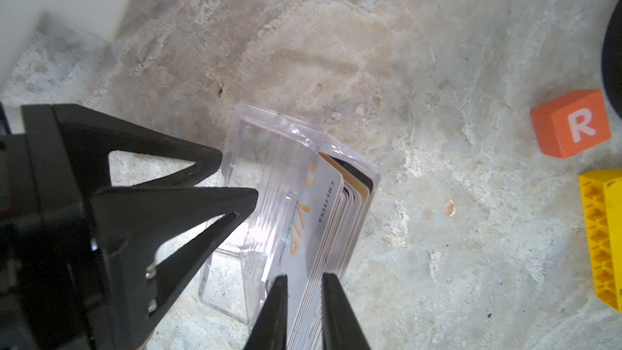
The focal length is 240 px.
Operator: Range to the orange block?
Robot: About 145 mm from the camera.
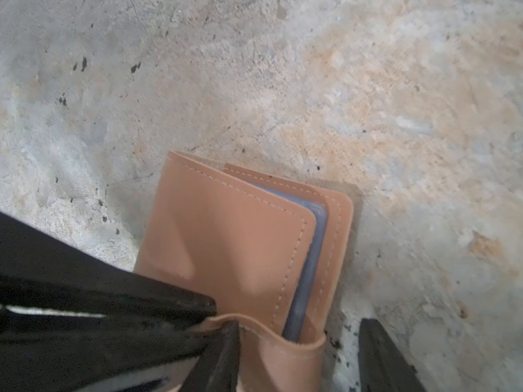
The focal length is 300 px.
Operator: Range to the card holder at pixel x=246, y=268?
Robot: About 101 mm from the camera.
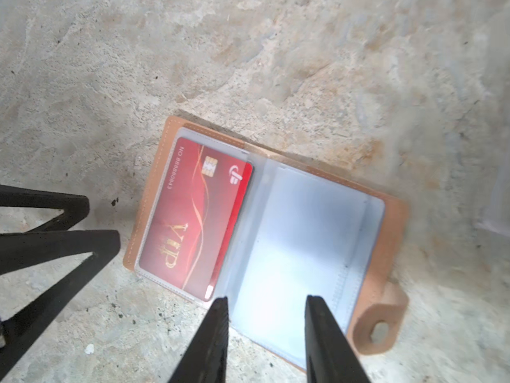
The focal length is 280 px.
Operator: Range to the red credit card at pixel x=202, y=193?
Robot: About 180 mm from the camera.
